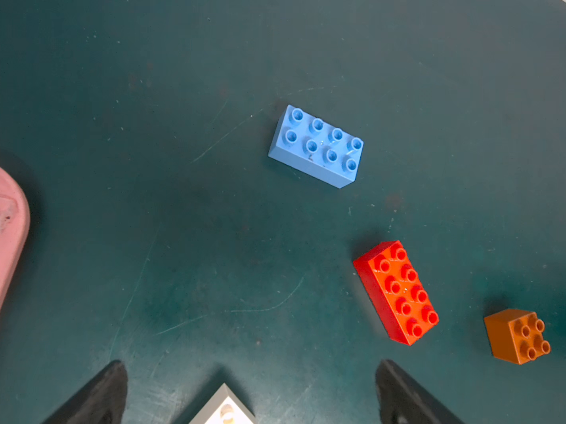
Measured from the fingertips in the gripper frame, the long blue brick lies 0.042 m right, 0.054 m up and 0.130 m forward.
The off-center distance of the orange block at 514,327 from the gripper centerline is 0.207 m right.
The approach-axis offset between the TCP and the orange block at 514,327 is 0.092 m.
